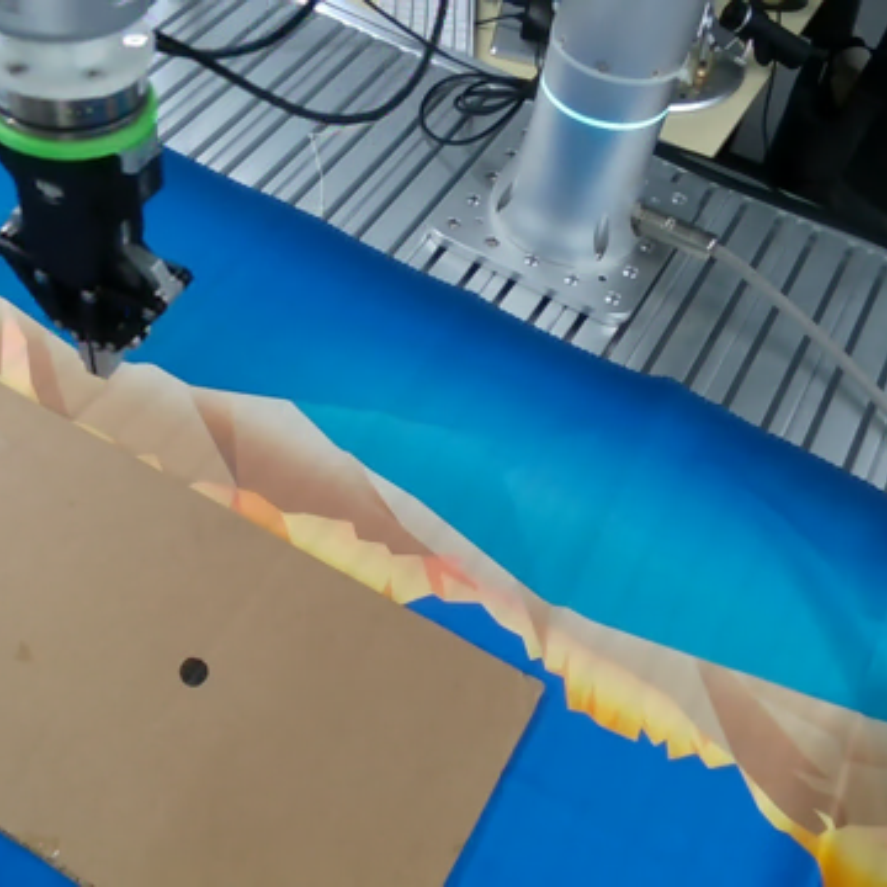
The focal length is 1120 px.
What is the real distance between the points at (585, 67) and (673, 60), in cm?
7.6
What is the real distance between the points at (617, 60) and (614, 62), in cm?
0.3
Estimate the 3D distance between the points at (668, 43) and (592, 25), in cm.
6.7
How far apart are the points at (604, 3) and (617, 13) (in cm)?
1.3
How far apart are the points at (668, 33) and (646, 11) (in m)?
0.031
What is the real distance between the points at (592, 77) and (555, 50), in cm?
5.1
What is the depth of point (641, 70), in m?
0.970
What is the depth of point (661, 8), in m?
0.925
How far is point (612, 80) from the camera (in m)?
0.980
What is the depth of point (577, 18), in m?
0.965
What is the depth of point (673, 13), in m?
0.931
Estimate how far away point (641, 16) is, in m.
0.931
